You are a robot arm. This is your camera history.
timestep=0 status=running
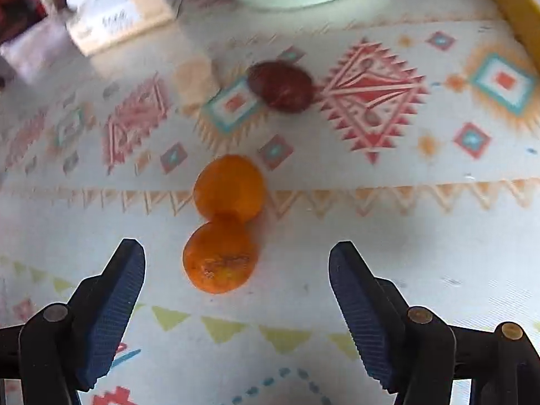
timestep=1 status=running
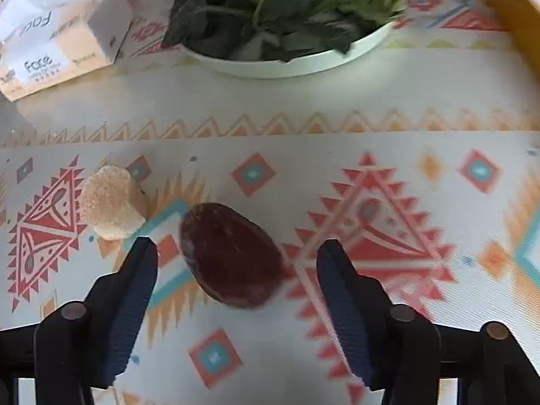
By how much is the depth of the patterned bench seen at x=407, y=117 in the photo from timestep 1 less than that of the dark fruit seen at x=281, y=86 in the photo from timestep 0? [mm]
32
